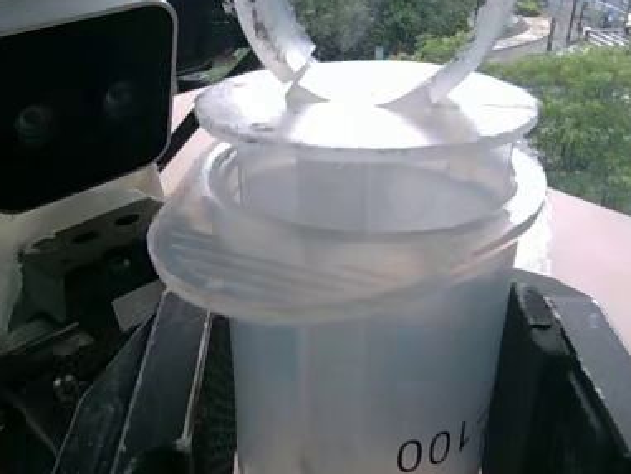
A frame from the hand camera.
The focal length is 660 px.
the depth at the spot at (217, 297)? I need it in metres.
0.070
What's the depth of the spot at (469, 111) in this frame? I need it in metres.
0.076
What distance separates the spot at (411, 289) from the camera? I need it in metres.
0.066
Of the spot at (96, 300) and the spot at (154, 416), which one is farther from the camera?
spot at (96, 300)
